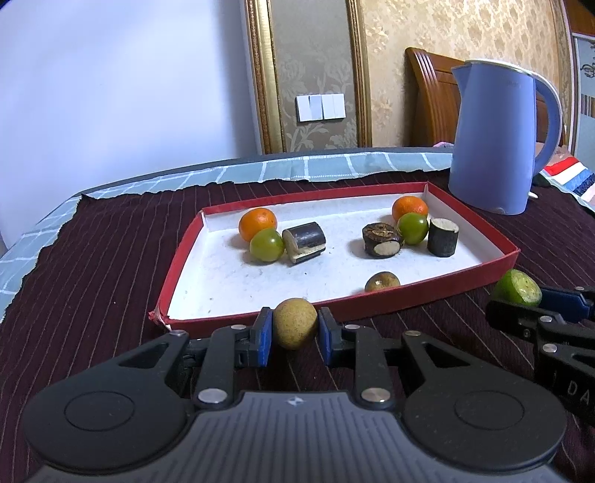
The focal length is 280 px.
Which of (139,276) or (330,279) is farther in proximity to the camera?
(139,276)

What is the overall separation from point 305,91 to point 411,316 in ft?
2.766

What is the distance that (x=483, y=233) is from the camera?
257 mm

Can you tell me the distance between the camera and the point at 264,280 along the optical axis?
0.261m

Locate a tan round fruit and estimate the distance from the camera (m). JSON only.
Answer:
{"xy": [295, 322], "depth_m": 0.139}

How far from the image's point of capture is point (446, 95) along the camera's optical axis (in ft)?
2.978

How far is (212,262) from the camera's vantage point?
0.292m

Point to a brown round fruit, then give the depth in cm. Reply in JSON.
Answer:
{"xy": [382, 282], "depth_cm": 20.6}

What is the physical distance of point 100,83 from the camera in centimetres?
66.7

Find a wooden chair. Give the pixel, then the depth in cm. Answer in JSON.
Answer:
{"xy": [428, 100], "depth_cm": 89.0}

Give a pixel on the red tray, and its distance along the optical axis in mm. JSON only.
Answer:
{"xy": [175, 268], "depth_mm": 236}

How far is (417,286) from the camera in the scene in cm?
19.0

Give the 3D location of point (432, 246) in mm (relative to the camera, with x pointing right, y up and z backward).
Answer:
(142, 1, -263)

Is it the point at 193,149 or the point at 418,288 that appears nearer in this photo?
the point at 418,288

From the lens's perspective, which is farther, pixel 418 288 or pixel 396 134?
pixel 396 134

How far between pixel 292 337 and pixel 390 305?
3.83 inches

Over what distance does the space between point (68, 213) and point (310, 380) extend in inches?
28.17

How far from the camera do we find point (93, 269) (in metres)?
0.305

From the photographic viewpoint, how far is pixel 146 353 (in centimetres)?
7.9

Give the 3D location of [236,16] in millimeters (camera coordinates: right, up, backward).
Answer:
(-198, 784, -689)

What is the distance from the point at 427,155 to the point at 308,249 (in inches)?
18.36
